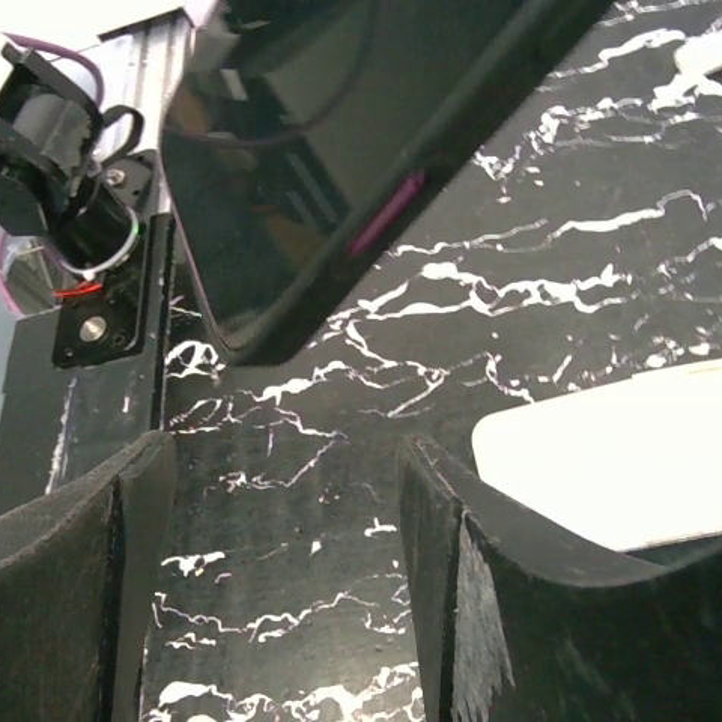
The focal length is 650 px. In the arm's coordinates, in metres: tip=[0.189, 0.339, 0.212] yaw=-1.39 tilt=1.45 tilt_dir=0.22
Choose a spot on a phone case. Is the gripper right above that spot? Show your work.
Phone case: at (689, 452)
Where the gripper would land: (424, 614)
Offset right in the image ≈ 0.130 m
Offset up in the image ≈ 0.061 m
Image right, in the arm's axes = (cos(yaw), sin(yaw)) = (cos(-1.39), sin(-1.39)) = (0.180, -0.984)
Image up, in the arm's axes = (-sin(yaw), cos(yaw)) = (0.984, 0.180)
Move = offset right × image right + offset up × image up = 0.130 × (0.180, -0.984) + 0.061 × (0.984, 0.180) = (0.083, -0.117) m
New position = tip + move = (0.189, 0.339) + (0.083, -0.117) = (0.272, 0.222) m
Distance to move = √(0.083² + (-0.117)²) = 0.143 m
Lined up (within 0.02 m)? 0.143 ≥ 0.02, so no
